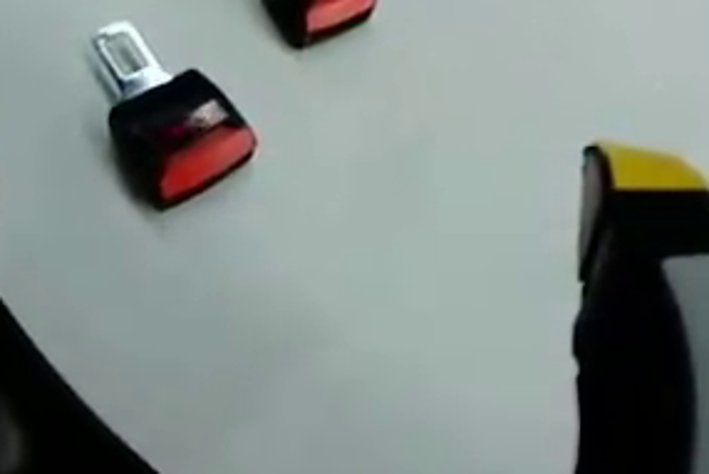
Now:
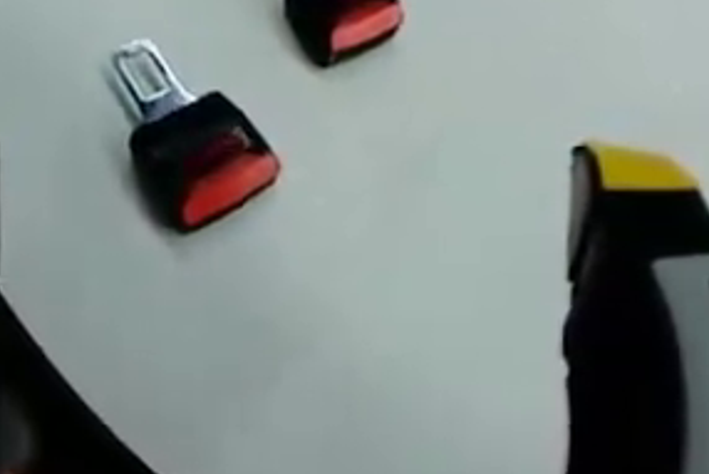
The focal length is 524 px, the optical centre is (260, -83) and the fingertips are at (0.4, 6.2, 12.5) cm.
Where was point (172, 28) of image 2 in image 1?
[151, 13]
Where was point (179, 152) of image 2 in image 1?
[157, 128]
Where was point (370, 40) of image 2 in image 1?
[345, 22]
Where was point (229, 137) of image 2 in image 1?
[205, 113]
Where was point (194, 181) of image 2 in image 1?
[171, 155]
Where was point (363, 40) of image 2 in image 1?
[337, 22]
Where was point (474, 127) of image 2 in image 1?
[453, 110]
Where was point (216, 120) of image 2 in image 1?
[193, 96]
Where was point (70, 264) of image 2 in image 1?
[55, 245]
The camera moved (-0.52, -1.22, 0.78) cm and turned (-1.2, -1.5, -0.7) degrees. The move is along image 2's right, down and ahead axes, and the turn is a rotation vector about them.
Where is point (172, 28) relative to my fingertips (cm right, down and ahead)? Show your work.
Same point in image 1: (151, 13)
Lens distortion: small
With the camera's turn undone = (151, 13) rotated by (1.2, 1.5, 0.7) degrees = (165, 0)
Shift in y = 0 − 28 = -28 px
Pixels from centre = 0 − (-83) = 83 px
Depth = (focal length × move down − pixels from centre × move ahead) / shift = (524 × (-1.22) − 83 × 0.78) / (-28) = (-639.28 − 64.74) / (-28) = -704.02 / (-28) = 25.1 cm
Right of the camera ≈ -4.4 cm
Down from the camera ≈ 5.4 cm
From the fingertips = (right, down, depth) − fingertips = (-4.4, 5.4, 25.1) − (0.4, 6.2, 12.5) = (-4.8, -0.8, 12.6) cm
Would closing now pinch that exact spot? no
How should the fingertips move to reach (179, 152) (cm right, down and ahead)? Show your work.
Same point in image 1: (157, 128)
Lens distortion: too large to triangulate
Depth ≈ 18.8 cm
Right of the camera ≈ -3.2 cm
Down from the camera ≈ 9.2 cm
From the fingertips = (right, down, depth) − fingertips = (-3.2, 9.2, 18.8) − (0.4, 6.2, 12.5) = (-3.6, 3.0, 6.3) cm
Would closing now pinch that exact spot? no
